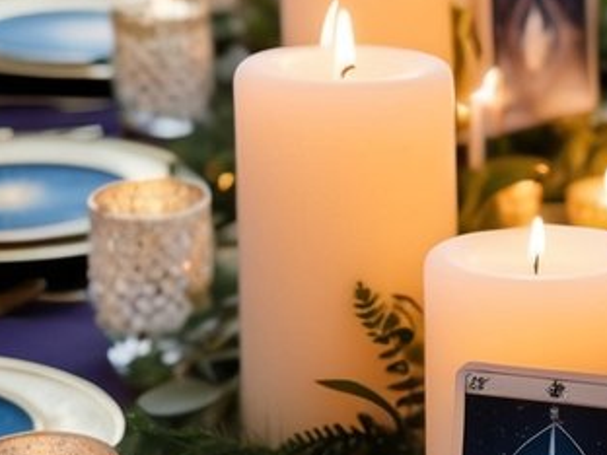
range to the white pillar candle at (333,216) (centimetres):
144
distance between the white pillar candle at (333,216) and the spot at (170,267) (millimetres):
202
